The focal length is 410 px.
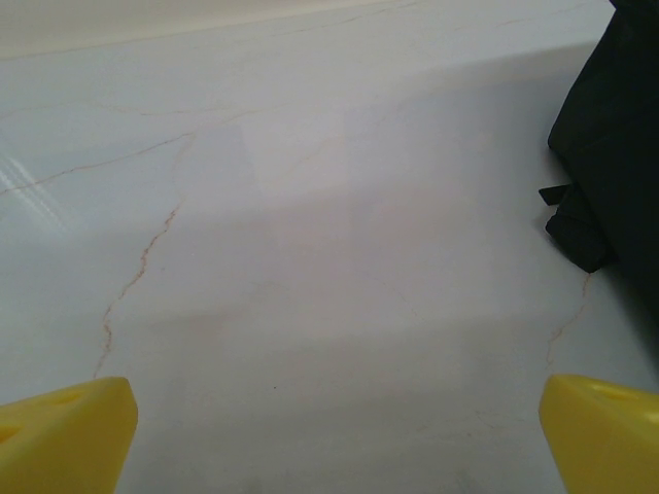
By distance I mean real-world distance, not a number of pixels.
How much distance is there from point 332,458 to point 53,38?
443mm

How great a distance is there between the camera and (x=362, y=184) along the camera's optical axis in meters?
0.224

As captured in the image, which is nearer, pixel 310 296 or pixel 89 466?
pixel 89 466

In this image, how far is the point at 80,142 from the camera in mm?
271

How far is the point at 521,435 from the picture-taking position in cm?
14.2

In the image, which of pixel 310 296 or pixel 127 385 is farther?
pixel 310 296

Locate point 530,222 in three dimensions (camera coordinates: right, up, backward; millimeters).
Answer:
(99, 11, -199)

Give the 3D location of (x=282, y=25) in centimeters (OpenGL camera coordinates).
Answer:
(-4.2, 19.4, -35.6)

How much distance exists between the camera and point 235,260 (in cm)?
19.9

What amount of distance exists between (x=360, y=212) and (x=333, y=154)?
0.050 meters

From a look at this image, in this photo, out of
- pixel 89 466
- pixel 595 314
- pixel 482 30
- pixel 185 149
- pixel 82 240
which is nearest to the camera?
pixel 89 466

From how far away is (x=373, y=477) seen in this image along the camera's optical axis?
0.453 ft

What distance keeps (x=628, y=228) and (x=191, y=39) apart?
356mm

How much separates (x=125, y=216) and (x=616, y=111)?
243 mm

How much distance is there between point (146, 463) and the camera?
0.146 meters

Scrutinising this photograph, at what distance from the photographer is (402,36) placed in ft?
1.063

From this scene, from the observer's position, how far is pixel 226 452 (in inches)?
5.76

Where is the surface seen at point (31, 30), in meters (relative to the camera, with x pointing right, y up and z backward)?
(-0.277, 0.198, -0.372)

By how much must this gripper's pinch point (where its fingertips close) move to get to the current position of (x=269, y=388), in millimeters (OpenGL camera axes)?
(-26, -22, -66)

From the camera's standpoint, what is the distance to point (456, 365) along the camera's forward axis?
0.522 ft

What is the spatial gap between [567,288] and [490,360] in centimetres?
5.1

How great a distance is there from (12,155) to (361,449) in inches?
11.37

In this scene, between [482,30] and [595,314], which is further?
[482,30]

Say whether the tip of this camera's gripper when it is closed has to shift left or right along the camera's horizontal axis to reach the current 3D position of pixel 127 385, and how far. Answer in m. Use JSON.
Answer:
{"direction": "left", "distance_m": 0.049}

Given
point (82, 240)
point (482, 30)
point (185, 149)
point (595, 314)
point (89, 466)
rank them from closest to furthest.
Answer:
point (89, 466) < point (595, 314) < point (82, 240) < point (185, 149) < point (482, 30)

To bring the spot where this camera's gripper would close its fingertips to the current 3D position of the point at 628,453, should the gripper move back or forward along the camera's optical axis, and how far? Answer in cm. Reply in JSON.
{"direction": "back", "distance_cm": 2.6}

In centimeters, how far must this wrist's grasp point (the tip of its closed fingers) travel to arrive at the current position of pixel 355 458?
6.4
